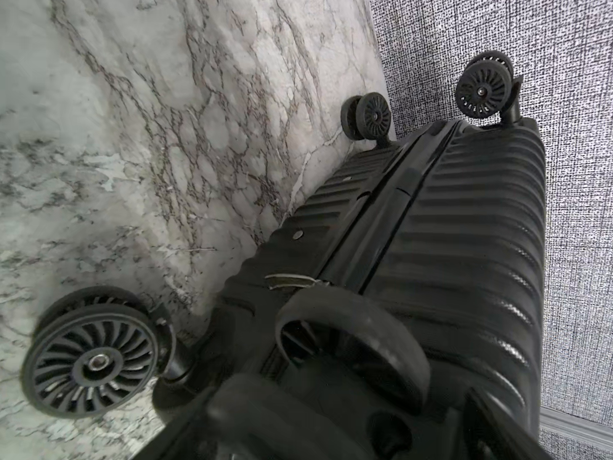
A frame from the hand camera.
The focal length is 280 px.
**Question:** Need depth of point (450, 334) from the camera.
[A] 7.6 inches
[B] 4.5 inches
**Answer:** [B] 4.5 inches

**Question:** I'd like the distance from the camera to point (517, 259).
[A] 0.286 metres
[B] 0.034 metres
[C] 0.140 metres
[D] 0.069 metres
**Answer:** [C] 0.140 metres

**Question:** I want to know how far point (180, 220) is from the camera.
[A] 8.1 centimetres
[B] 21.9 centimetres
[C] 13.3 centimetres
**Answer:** [B] 21.9 centimetres

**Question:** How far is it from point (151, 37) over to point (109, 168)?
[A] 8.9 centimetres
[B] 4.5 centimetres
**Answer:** [A] 8.9 centimetres

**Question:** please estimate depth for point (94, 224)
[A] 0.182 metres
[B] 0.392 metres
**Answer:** [A] 0.182 metres

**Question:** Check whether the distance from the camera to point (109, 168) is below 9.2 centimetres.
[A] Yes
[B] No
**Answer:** [B] No

